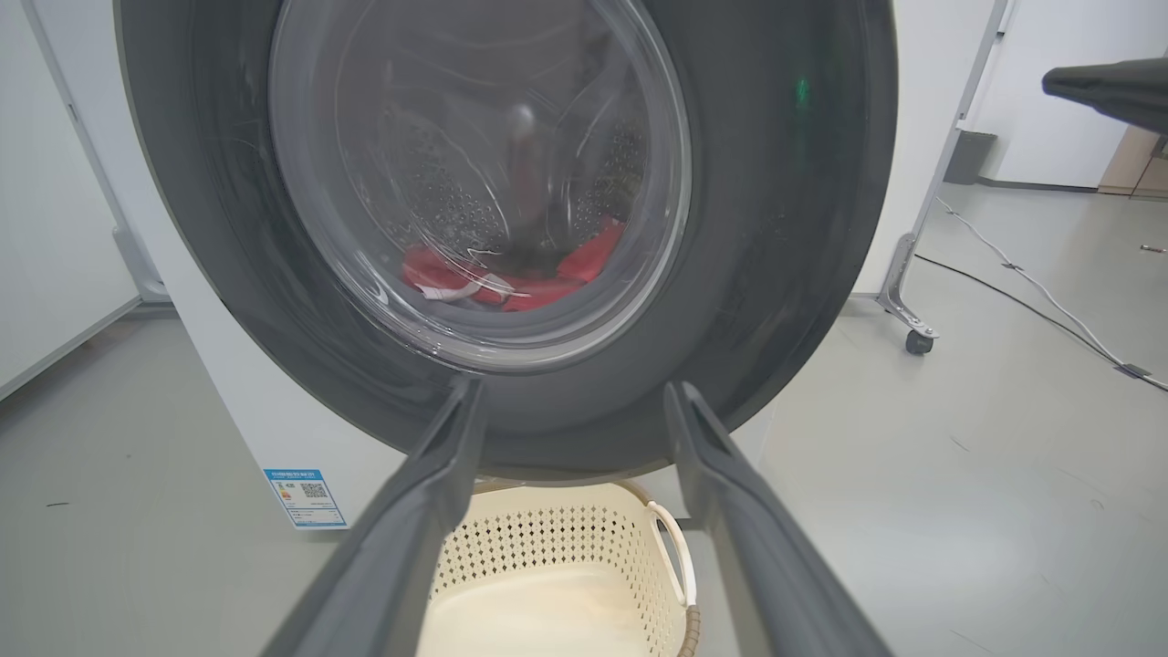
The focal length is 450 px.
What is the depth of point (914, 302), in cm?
118.5
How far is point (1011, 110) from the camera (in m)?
2.519
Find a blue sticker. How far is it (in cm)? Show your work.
Location: (307, 497)
Edge pixels: (286, 509), (327, 487)
Span in the image = sqrt((327 - 286)^2 + (509 - 487)^2) = 47 px
Actual span: about 5.6 cm
Distance from the camera = focal length * actual span / span in the image = 450 * 5.6 / 47 = 53.6 cm
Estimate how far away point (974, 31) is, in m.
0.825
